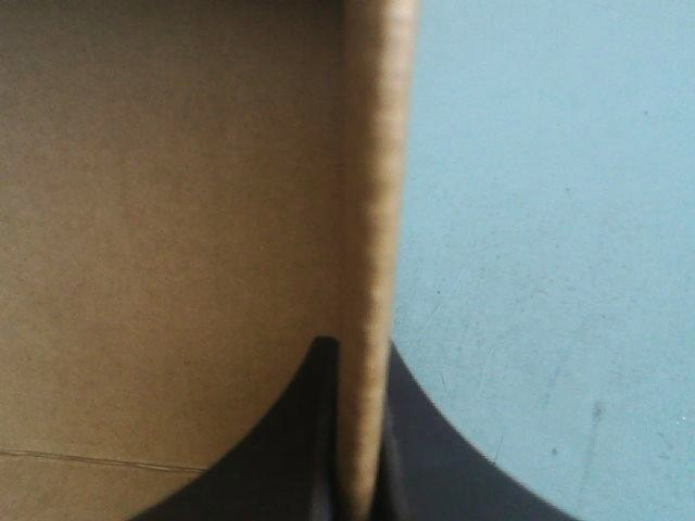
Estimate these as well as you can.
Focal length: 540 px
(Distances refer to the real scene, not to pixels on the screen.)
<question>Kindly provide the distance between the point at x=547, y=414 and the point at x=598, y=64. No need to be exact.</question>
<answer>About 26 cm.</answer>
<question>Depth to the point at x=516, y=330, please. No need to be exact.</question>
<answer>About 35 cm.</answer>
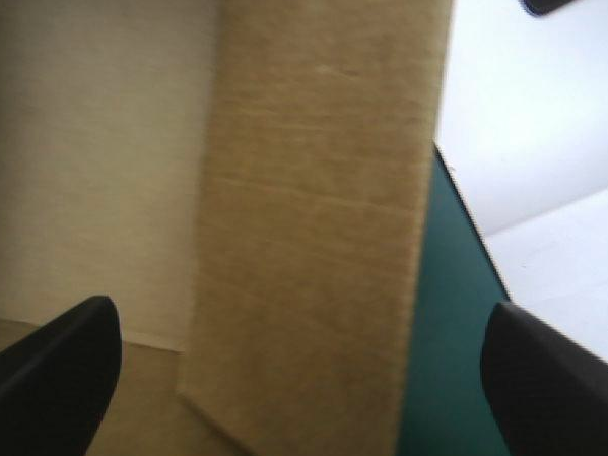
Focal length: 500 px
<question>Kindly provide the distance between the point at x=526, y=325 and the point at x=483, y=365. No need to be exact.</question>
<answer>About 2 cm.</answer>
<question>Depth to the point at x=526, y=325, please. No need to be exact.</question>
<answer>About 11 cm.</answer>
